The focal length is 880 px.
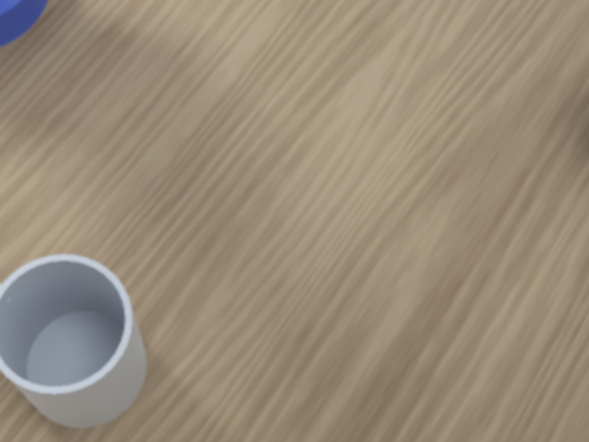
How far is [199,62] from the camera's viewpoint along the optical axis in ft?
1.803

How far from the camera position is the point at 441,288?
1.637 ft

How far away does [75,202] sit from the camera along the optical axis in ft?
1.655

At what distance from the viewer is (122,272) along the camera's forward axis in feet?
1.604

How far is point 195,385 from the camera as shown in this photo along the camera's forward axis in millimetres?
466

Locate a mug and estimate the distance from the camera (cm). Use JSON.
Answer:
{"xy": [62, 337], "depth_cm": 46.7}

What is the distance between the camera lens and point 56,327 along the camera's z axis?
0.469 m

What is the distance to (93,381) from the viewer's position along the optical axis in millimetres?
384

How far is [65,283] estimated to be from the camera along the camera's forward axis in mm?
433
